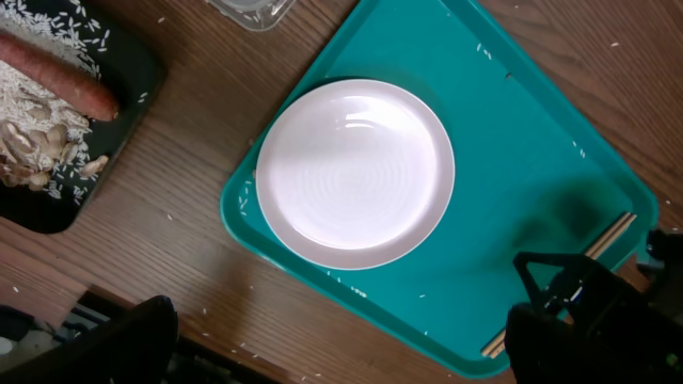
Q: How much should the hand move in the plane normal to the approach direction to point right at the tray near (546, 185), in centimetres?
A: 22.0 to the right, then 8.3 down
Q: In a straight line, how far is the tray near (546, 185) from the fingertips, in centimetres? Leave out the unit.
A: 35.6
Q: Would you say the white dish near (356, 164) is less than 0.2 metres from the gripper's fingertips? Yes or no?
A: No
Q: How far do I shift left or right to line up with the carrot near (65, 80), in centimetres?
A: 20.9 to the left
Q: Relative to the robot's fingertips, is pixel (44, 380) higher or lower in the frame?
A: Lower
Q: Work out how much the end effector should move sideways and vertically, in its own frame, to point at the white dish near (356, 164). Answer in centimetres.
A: 1.3 to the right, then 5.1 down
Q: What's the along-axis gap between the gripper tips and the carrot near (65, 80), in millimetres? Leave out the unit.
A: 198
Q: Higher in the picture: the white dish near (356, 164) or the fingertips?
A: The white dish near (356, 164)
